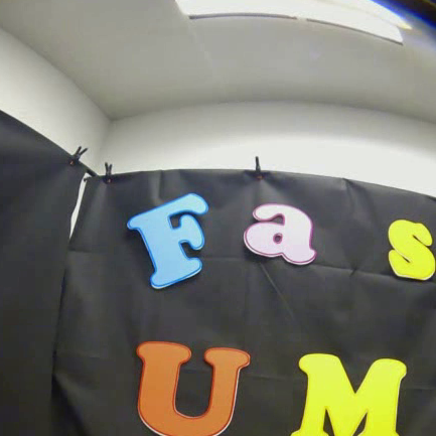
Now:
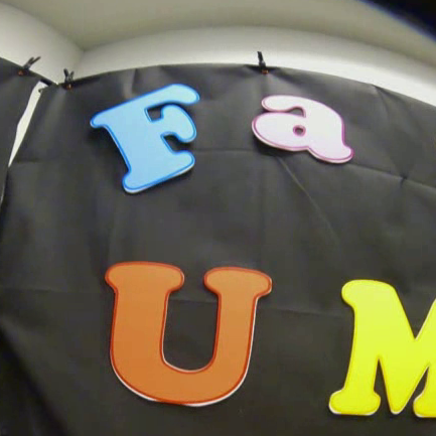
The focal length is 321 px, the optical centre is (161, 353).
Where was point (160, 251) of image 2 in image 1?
[175, 333]
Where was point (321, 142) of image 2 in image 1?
[293, 247]
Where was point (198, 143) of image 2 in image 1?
[205, 250]
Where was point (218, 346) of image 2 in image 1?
[212, 401]
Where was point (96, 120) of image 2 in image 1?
[131, 222]
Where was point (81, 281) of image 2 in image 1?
[118, 351]
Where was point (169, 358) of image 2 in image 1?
[178, 409]
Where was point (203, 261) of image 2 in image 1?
[204, 342]
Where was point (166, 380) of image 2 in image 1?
[176, 423]
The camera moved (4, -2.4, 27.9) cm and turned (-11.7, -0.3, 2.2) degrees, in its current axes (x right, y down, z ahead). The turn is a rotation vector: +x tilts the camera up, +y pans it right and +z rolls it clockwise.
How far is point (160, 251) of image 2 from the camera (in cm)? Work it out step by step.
In image 1: (175, 333)
Lens distortion: too large to triangulate
Estimated depth ≈ 58.0 cm
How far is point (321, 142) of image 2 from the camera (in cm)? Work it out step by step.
In image 1: (293, 247)
Lens distortion: too large to triangulate
Estimated depth ≈ 48.0 cm
